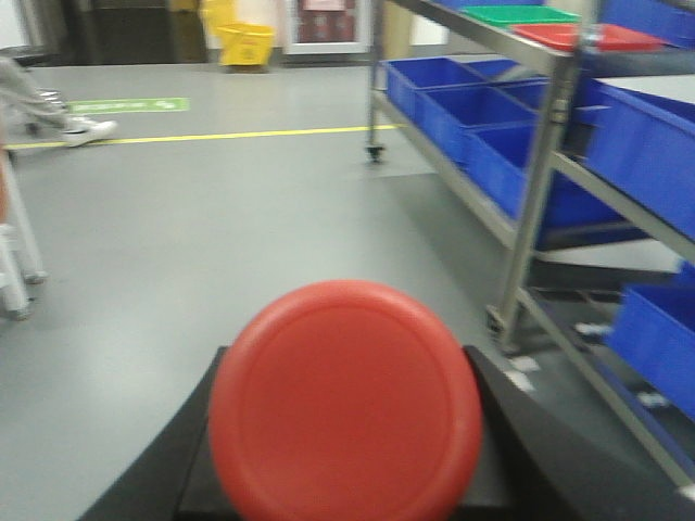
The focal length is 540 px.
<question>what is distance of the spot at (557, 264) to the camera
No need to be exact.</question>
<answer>approx. 155 cm</answer>
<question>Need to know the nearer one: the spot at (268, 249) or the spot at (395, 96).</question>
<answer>the spot at (268, 249)</answer>
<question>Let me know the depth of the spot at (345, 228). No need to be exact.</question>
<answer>approx. 230 cm</answer>
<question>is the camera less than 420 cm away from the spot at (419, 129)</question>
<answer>yes</answer>
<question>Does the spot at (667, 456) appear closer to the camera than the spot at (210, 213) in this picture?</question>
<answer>yes</answer>
